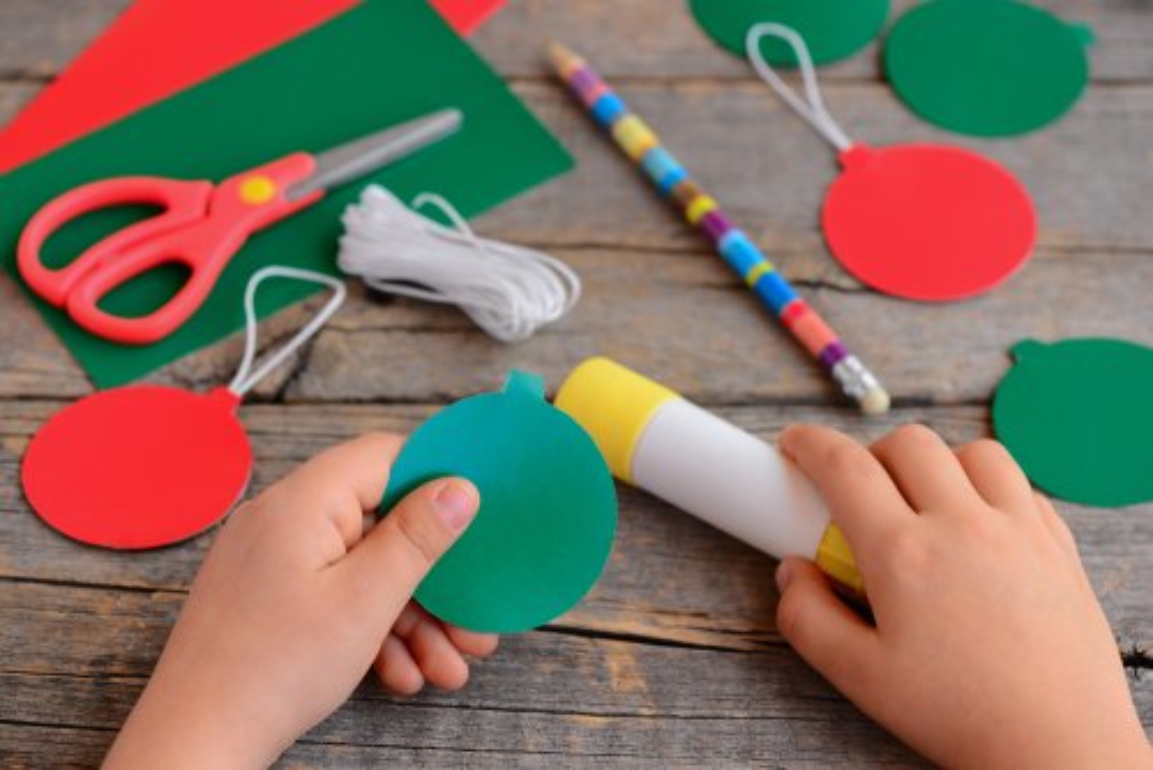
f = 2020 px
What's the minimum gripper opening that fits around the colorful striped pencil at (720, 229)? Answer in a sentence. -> For the colorful striped pencil at (720, 229), the width is 0.7 cm.
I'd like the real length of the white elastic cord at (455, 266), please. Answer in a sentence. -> From one end to the other, the white elastic cord at (455, 266) is roughly 7.0 cm.
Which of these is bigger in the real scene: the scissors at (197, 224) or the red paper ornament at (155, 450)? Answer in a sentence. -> Physically, out of the red paper ornament at (155, 450) and the scissors at (197, 224), the larger is the scissors.
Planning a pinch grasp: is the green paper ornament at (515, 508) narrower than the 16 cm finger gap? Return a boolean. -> True
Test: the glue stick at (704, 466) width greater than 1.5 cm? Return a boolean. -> True
